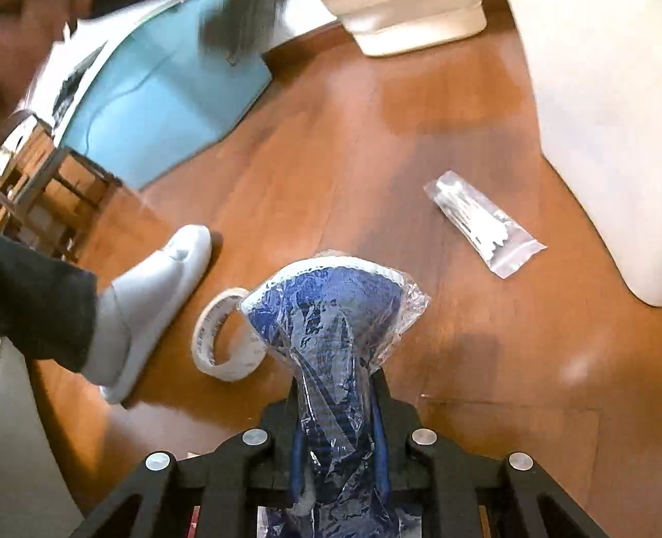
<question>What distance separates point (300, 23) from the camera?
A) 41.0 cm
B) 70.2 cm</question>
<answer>B</answer>
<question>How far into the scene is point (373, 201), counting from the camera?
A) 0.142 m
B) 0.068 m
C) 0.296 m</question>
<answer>C</answer>
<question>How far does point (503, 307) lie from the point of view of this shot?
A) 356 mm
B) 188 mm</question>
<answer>B</answer>
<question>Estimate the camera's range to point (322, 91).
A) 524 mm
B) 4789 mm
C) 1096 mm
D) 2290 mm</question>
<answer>A</answer>
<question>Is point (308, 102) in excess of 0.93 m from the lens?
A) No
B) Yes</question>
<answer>A</answer>
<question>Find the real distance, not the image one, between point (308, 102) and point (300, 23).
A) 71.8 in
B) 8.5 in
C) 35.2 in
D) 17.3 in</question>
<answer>D</answer>
